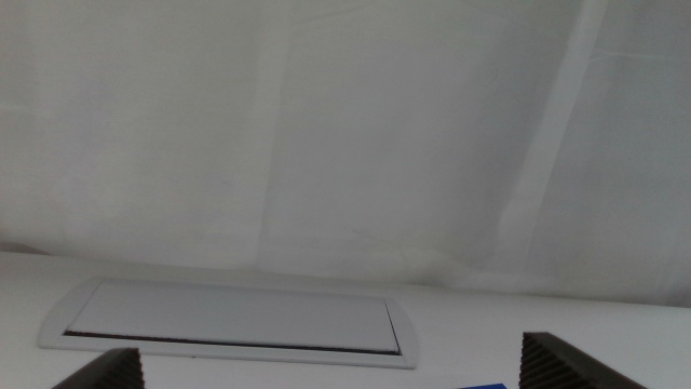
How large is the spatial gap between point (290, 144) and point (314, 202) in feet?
0.240

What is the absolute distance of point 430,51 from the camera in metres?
0.488

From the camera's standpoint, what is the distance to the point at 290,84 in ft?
1.598

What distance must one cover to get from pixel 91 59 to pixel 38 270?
0.730 ft

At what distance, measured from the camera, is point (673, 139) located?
56.9cm

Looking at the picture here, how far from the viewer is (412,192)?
0.551 m

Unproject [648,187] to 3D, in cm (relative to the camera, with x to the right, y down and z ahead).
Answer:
(35.5, -1.1, 58.7)

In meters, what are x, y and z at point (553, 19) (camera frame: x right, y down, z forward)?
(0.201, -0.176, 0.488)

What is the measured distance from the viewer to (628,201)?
0.591 meters

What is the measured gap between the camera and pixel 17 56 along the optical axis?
46.2 cm

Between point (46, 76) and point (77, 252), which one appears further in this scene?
point (77, 252)

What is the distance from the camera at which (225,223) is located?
546 mm

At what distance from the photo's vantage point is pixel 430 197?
555 mm

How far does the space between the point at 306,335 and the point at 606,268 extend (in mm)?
396

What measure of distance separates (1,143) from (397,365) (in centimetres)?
45.0

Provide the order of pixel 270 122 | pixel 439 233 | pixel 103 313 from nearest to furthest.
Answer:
pixel 103 313 → pixel 270 122 → pixel 439 233

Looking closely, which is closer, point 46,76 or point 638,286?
point 46,76

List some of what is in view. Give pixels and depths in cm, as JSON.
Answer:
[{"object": "grey-framed rectangular panel", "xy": [229, 320], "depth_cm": 46.1}]
